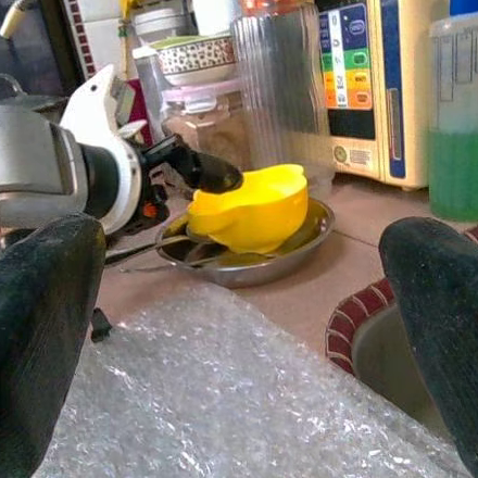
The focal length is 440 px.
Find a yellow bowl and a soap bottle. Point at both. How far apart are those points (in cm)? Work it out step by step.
Yellow bowl: at (253, 217), depth: about 35.4 cm
Soap bottle: at (473, 40), depth: about 32.6 cm
Gap across the image: about 21.1 cm
Depth gap = 35.4 - 32.6 = 2.8 cm
Total distance = sqrt(gap across the image^2 + depth gap^2) = sqrt(21.1^2 + 2.8^2) = 21.3 cm
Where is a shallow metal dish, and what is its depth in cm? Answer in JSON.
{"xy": [234, 271], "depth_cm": 33.2}
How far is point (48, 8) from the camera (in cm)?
86.8
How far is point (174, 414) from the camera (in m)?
0.216
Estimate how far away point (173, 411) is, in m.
0.218
